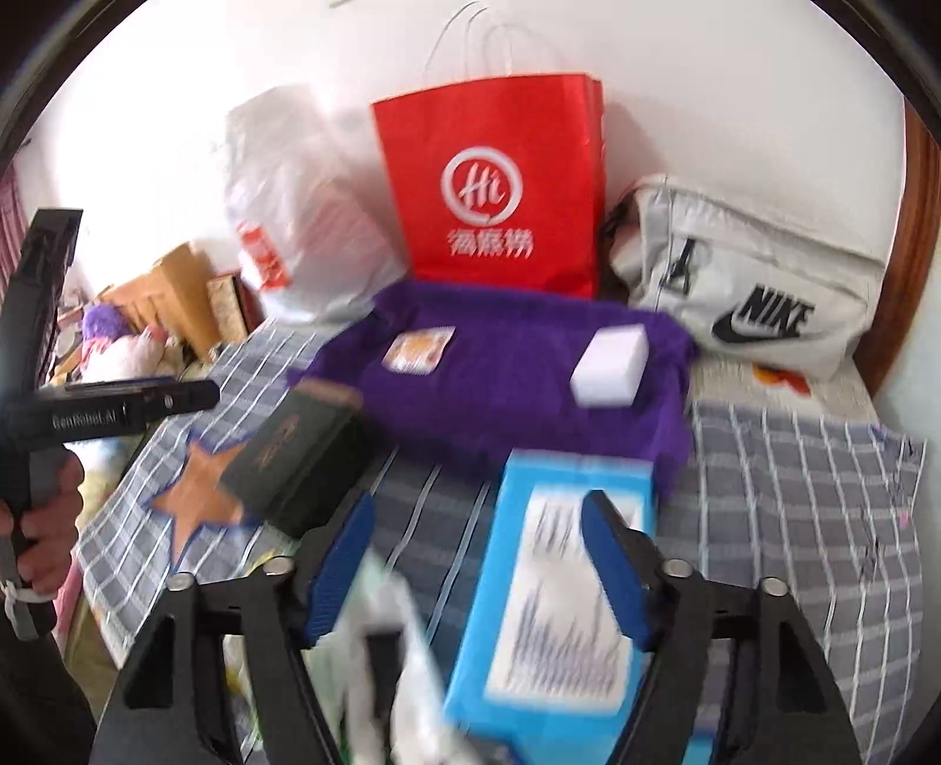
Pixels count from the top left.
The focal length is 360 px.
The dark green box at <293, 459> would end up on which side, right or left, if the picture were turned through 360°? left
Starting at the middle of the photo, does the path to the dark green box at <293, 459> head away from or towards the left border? towards
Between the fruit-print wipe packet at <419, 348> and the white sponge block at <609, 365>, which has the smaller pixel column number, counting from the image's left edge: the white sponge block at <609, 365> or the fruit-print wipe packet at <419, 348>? the fruit-print wipe packet
